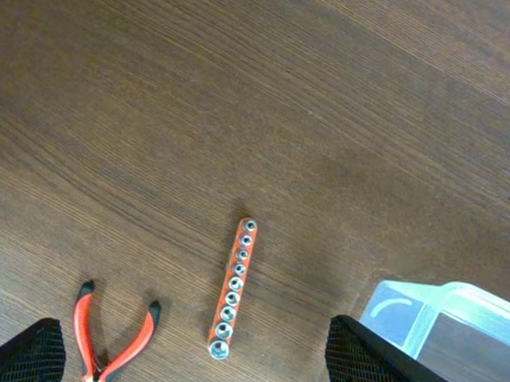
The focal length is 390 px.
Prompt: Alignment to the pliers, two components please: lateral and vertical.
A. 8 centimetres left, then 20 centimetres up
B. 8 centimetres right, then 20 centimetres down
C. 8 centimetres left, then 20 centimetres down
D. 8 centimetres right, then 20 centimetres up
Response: C

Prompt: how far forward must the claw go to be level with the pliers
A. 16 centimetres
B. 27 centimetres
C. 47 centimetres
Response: A

